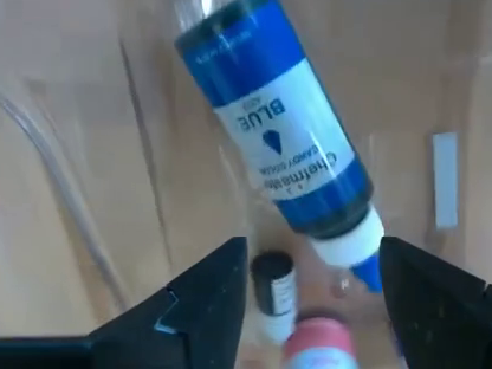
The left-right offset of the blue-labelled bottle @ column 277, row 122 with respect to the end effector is 1.3 cm left.
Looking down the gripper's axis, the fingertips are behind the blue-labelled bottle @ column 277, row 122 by 2.6 cm.
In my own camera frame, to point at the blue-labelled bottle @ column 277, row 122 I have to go up.
